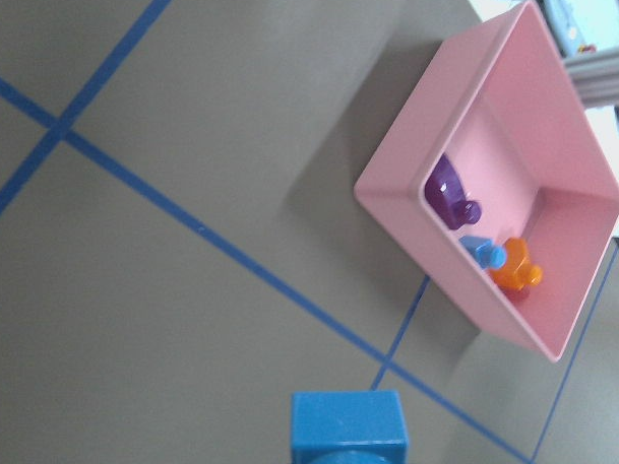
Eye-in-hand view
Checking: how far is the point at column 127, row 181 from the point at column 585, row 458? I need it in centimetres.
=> 91.7 centimetres
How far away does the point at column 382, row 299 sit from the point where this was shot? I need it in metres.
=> 0.520 metres
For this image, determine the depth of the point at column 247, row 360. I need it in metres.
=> 0.431 metres
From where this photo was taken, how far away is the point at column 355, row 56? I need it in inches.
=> 18.5 inches
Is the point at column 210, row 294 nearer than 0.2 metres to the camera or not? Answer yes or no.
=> no
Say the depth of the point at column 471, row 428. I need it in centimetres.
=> 63.5 centimetres
